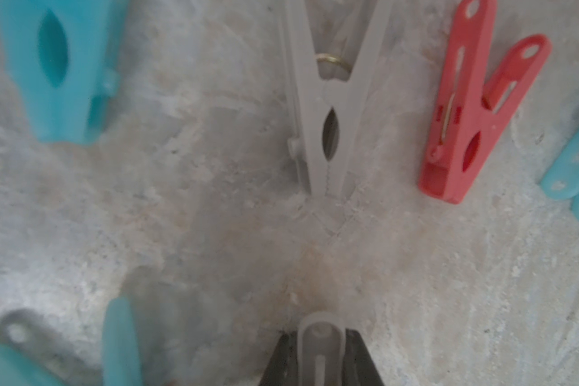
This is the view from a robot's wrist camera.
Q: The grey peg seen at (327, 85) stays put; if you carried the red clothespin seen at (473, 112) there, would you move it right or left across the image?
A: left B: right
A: A
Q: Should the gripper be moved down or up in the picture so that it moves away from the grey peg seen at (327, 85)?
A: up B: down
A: B
